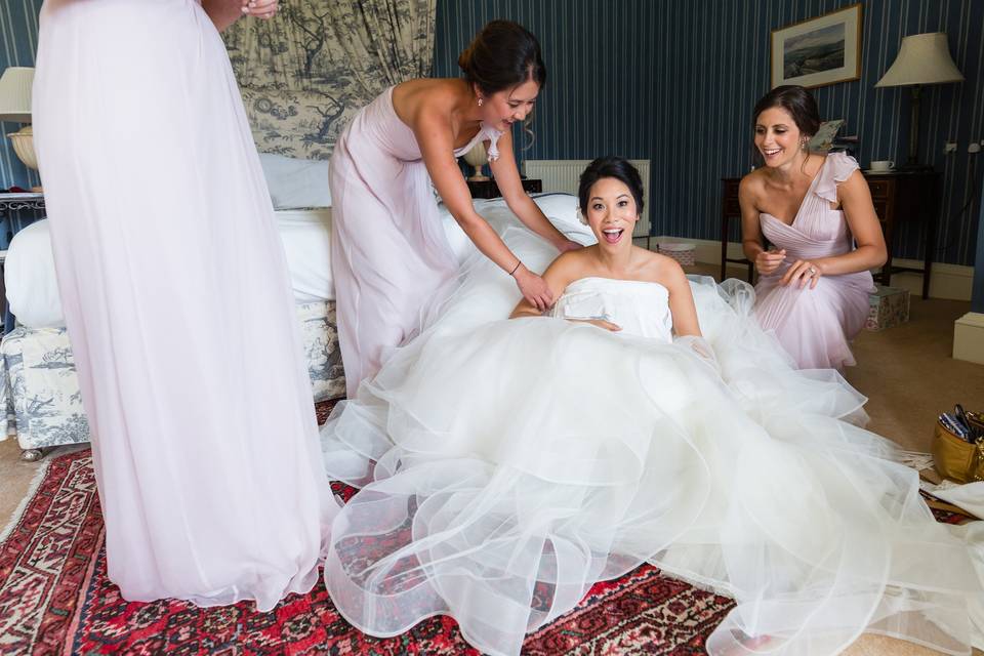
Quick one: depth of the bridesmaid kneeling in m? Roughly is fine. Just the number.
2.5
Quick one: depth of the white pillow @ (296,181) in m? Roughly is fine. Just the number.
3.7
Quick one: depth of the pale pink dress @ (385,235) in m? Roughly is fine. Just the number.
2.3
Quick one: depth of the bending bridesmaid @ (404,199) in m? Roughly is fine. Just the number.
2.4
Quick one: depth of the spot at (383,186) in m? Roughly is fine. Just the number.
2.3
